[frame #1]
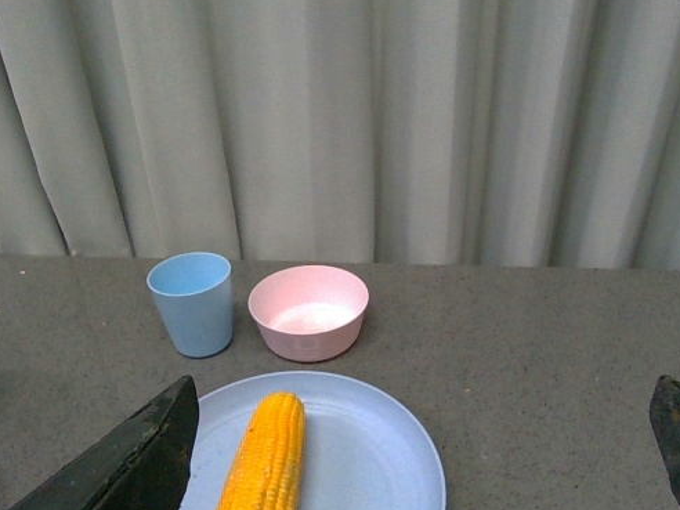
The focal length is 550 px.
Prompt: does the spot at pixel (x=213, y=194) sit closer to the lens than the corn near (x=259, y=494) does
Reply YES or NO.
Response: NO

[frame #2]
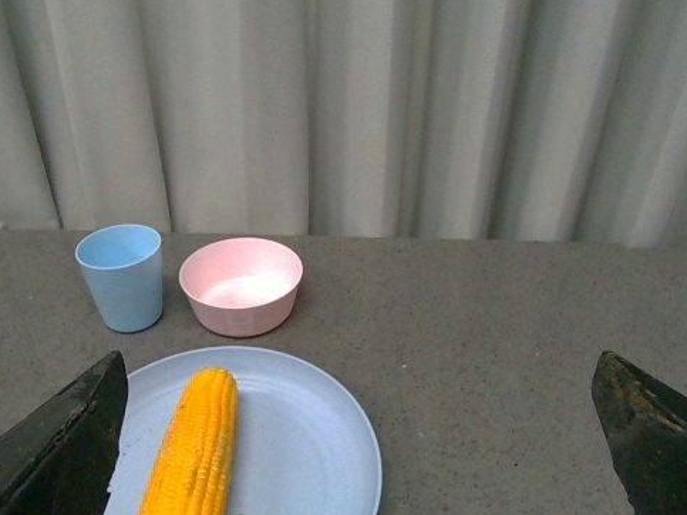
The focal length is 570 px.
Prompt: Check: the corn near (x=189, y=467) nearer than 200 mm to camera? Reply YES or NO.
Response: NO

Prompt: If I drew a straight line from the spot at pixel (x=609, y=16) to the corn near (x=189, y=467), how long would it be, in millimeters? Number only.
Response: 564

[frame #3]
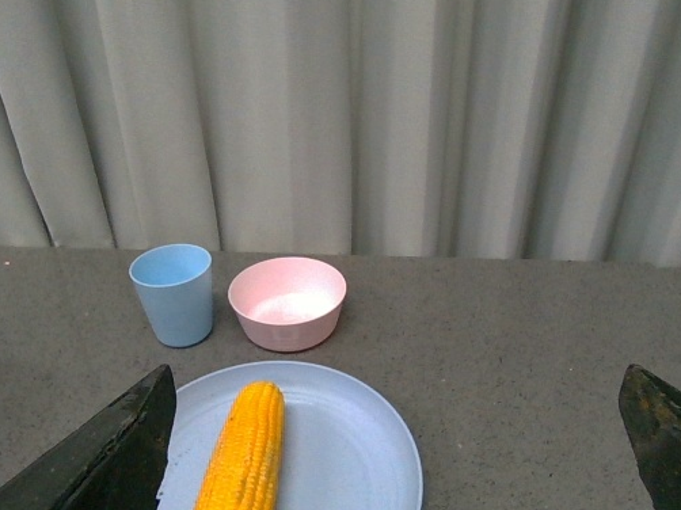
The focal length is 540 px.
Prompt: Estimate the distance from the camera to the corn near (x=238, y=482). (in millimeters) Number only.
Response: 346

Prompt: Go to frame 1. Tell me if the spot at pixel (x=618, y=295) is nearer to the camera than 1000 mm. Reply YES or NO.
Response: YES

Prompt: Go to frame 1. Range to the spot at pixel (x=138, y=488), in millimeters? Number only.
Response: 79

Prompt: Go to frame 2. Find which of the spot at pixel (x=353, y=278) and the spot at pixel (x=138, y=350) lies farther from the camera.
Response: spot at pixel (x=353, y=278)

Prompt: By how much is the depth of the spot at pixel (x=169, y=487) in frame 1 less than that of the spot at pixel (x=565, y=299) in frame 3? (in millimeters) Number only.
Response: 524

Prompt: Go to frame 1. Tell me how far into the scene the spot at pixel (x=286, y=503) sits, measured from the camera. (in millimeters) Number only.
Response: 354

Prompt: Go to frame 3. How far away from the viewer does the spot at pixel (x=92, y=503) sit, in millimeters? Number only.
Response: 72

